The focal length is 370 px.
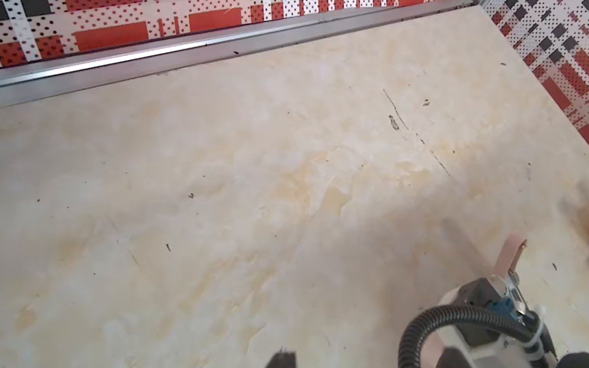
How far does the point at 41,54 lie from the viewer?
1.377ft

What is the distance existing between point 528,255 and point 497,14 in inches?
20.35

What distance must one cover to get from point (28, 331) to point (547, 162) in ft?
2.119

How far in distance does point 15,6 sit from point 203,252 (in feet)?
0.849

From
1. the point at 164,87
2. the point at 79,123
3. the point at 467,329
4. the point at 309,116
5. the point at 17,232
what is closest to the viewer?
the point at 467,329

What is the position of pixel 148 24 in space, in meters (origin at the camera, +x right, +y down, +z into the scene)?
(-0.159, -0.171, 0.454)

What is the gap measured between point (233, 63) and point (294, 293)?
254 mm

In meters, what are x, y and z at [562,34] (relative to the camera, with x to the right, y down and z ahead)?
(0.513, -0.269, 0.620)

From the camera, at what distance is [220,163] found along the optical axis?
398 millimetres

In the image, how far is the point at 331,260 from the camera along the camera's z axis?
1.264 feet

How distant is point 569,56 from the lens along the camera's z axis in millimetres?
624

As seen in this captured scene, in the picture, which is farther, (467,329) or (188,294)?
(188,294)

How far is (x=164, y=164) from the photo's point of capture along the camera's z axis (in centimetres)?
38.3

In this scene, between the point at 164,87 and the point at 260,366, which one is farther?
the point at 164,87

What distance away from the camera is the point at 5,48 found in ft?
1.312

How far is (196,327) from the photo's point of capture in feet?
1.095

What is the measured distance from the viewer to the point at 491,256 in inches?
17.21

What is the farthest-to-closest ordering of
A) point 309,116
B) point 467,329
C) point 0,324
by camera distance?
point 309,116 > point 0,324 > point 467,329

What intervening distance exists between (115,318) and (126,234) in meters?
0.063

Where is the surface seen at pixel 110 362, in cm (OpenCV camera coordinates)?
(-12.9, 12.0, 31.3)

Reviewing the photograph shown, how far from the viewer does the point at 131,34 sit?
0.453 meters

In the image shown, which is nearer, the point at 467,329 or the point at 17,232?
the point at 467,329

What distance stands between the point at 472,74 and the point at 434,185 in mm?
246
